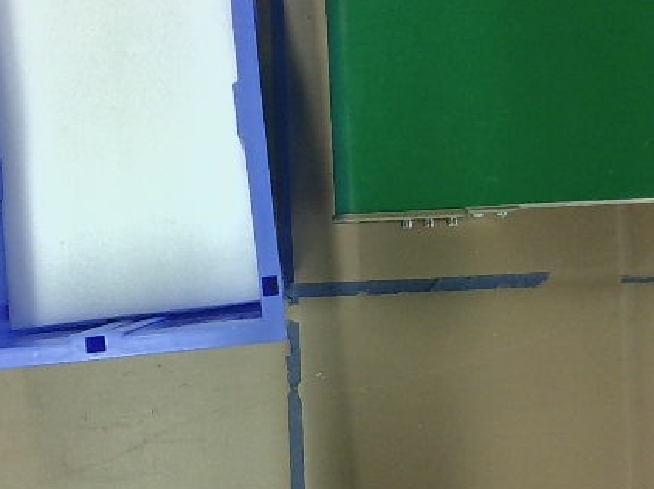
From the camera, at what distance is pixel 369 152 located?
442mm

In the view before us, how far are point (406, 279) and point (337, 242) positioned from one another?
0.185 ft

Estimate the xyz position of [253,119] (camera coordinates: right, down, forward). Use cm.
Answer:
(-3.9, -6.6, 37.8)

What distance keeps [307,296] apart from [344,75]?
15.8cm

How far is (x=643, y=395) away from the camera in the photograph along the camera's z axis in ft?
1.700

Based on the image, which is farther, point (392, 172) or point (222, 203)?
point (222, 203)

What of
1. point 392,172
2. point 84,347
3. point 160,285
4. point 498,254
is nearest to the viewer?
point 84,347

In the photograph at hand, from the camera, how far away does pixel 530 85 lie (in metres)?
0.450

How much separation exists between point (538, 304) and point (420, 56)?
19.6cm

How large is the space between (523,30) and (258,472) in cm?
34.3

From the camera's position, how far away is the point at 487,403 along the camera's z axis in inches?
20.23

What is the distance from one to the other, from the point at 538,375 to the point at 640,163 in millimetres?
162

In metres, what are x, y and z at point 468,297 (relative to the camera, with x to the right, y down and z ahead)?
(0.100, 0.038, 0.517)

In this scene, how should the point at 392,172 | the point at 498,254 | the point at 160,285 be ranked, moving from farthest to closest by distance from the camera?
1. the point at 498,254
2. the point at 160,285
3. the point at 392,172

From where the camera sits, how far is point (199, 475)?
503 mm

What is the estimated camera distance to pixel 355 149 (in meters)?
0.442

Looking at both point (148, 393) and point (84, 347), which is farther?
point (148, 393)

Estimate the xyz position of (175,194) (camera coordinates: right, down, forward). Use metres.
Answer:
(-0.101, -0.034, 0.477)

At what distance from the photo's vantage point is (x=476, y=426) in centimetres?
51.3

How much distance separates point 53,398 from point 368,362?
0.229 meters

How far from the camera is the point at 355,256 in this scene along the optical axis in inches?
20.31

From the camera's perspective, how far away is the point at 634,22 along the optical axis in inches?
17.91
